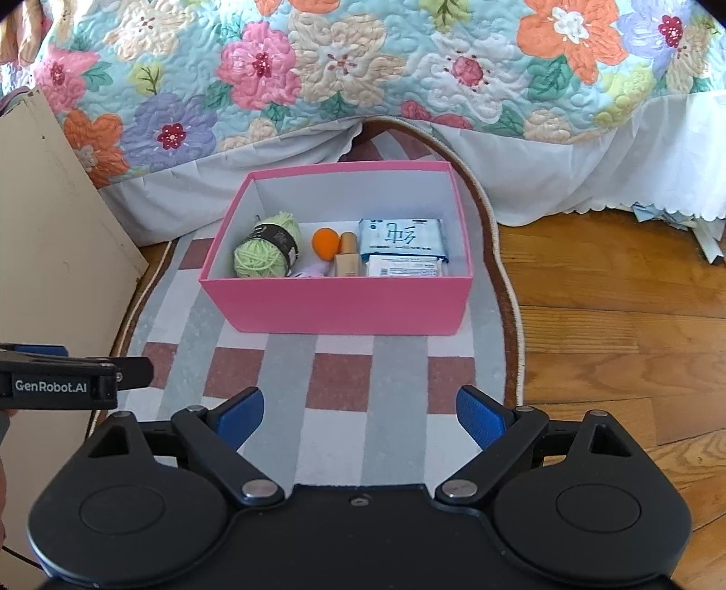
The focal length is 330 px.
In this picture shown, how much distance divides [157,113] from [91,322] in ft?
1.116

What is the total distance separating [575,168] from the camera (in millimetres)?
377

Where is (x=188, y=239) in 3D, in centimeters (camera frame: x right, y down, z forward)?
(-31.0, -13.6, 54.5)

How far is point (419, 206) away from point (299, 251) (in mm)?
190

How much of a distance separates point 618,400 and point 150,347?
0.648m

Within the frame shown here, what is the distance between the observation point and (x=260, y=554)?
0.134 ft

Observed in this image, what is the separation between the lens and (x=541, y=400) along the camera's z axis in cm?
34.5

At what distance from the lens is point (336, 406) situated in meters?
0.364

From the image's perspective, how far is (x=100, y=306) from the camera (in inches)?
16.15

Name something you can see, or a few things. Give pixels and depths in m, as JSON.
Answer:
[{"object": "orange sponge egg", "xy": [326, 243], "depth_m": 0.455}, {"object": "tan bottle", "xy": [348, 261], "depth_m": 0.430}, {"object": "pink box", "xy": [336, 307], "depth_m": 0.357}, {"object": "checked rug", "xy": [290, 362], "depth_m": 0.397}]

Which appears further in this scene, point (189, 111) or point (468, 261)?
point (189, 111)

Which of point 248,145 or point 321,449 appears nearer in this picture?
point 321,449

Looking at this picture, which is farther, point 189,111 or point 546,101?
point 189,111

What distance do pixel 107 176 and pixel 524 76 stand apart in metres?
0.643

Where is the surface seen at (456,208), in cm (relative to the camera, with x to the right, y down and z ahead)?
(11.5, -12.7, 37.6)

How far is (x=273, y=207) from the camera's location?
500mm

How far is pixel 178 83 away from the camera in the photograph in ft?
1.235

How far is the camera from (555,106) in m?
0.305
